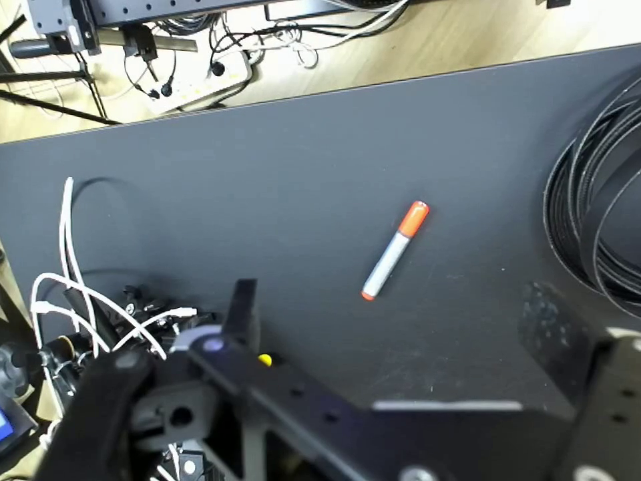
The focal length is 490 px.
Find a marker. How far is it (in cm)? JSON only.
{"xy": [419, 209], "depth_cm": 51.8}
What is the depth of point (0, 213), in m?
0.712
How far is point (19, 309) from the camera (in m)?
1.728
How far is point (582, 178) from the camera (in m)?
0.426
